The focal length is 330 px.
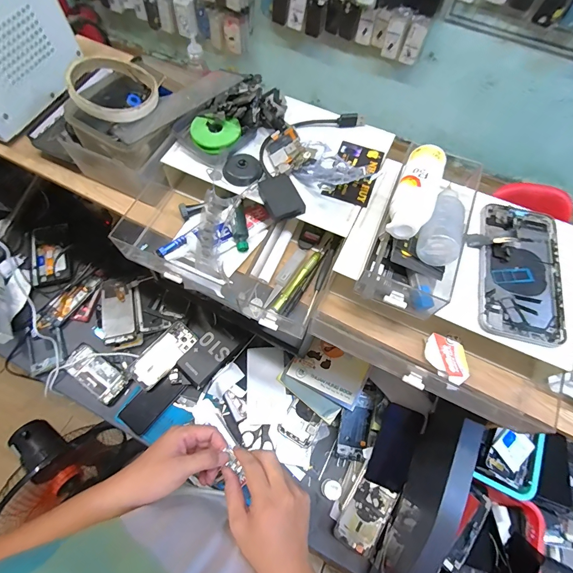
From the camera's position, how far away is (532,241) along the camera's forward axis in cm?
35.1

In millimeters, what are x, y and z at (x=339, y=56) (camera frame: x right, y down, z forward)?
(283, -1249, 1884)

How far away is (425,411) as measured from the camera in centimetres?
66.9

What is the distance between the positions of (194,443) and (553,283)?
44.8 cm

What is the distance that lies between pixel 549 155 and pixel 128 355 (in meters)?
2.296

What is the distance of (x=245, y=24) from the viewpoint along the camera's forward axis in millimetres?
1913

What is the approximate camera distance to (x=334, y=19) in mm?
1715

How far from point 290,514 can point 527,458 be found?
53.7 cm

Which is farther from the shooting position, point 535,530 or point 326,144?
point 535,530

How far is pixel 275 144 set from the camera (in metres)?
0.387

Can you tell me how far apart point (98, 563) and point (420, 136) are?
2.335m

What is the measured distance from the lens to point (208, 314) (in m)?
0.807

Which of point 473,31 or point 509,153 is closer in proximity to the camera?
point 473,31

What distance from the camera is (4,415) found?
137.5 cm

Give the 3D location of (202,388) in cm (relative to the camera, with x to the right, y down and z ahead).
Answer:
(-18.6, 22.7, 72.6)

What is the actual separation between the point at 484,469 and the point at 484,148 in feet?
6.333

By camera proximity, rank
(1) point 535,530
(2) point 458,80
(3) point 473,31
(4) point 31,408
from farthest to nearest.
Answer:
(2) point 458,80
(3) point 473,31
(4) point 31,408
(1) point 535,530

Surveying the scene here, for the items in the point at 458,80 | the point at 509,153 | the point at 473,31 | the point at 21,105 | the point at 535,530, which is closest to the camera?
the point at 21,105

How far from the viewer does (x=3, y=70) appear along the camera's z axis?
15.84 inches

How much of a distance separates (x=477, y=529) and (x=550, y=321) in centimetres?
49.8

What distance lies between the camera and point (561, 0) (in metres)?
1.334

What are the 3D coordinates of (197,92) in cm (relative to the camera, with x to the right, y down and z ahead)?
(-11.1, -23.7, 41.9)
